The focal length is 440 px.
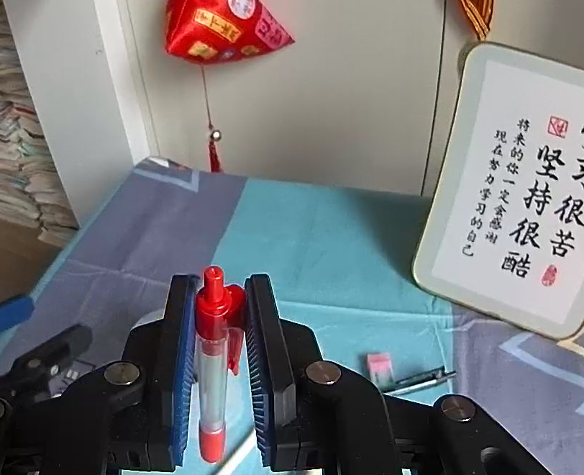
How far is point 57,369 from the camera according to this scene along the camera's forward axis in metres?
0.202

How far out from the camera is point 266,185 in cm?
56.0

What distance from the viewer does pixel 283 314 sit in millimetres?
419

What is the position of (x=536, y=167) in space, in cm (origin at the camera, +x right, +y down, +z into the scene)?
(22.1, -5.3, 35.1)

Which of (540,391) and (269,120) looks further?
(269,120)

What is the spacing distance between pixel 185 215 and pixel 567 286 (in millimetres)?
428

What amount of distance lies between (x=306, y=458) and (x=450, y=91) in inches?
25.96

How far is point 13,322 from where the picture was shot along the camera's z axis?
23.3 cm

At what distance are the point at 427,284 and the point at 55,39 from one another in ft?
2.342

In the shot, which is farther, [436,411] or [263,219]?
[263,219]

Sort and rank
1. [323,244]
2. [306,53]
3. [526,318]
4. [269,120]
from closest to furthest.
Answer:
[526,318]
[323,244]
[306,53]
[269,120]

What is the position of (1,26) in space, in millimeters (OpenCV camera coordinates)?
(-631, -454, 739)

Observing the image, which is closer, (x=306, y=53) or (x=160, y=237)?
(x=160, y=237)

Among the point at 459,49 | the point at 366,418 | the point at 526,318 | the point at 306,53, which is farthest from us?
the point at 306,53

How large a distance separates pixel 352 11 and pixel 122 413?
2.073ft

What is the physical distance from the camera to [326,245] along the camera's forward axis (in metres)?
0.482

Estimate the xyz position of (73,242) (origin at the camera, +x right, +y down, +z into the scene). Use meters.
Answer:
(-0.258, 0.011, 0.481)

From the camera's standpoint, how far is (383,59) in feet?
2.038

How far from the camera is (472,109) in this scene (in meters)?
0.366

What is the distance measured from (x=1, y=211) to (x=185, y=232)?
3.713 feet

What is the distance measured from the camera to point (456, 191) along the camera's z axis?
0.392 meters

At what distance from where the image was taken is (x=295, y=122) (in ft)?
2.406

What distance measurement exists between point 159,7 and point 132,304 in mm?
499
